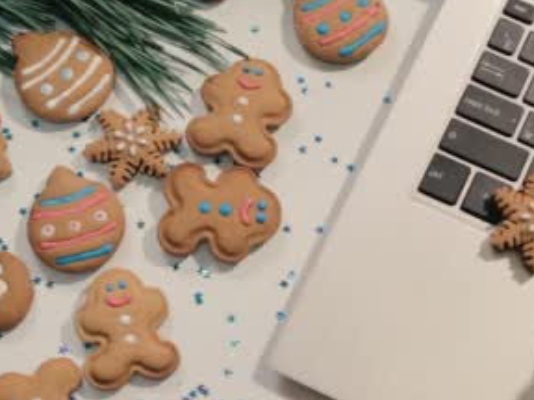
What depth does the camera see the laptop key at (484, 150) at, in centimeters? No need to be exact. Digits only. 65
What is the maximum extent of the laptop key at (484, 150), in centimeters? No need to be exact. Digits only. 4
